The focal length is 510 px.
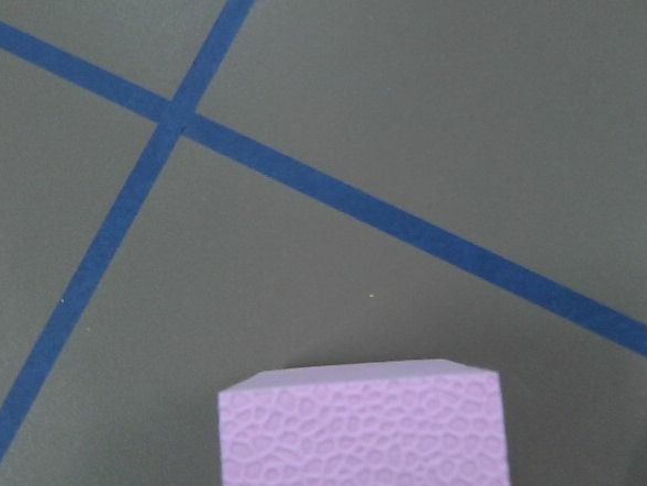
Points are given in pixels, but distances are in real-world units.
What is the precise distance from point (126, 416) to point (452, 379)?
0.12 m

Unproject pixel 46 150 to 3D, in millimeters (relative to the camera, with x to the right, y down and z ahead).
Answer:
(-107, -36, 198)

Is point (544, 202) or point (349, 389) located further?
point (544, 202)

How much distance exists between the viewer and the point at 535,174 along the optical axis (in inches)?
7.16

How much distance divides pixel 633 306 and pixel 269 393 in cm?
13.2

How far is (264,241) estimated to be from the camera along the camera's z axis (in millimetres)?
186

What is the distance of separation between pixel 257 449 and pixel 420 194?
0.11m

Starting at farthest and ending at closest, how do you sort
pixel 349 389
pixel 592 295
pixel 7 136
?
pixel 7 136 > pixel 592 295 > pixel 349 389

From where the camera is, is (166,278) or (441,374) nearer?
(441,374)

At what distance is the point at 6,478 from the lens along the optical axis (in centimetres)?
18.3

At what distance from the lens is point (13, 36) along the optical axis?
8.07 inches

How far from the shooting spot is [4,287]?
0.19 m

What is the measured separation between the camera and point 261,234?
18.7 cm

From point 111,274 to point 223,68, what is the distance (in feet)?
0.29

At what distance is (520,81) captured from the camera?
187 mm

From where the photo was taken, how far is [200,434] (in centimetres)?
17.9

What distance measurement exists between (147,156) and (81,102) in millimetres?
35

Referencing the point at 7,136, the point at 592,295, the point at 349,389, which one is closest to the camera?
the point at 349,389

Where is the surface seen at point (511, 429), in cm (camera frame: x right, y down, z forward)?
(6.4, 6.3, 17.1)

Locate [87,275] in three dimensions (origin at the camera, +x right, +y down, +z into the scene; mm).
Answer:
(-88, 12, 190)

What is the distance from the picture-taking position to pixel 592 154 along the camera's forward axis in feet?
0.59

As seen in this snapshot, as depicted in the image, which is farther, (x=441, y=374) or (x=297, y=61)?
(x=297, y=61)

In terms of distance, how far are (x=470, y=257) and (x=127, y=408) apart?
13.4 cm
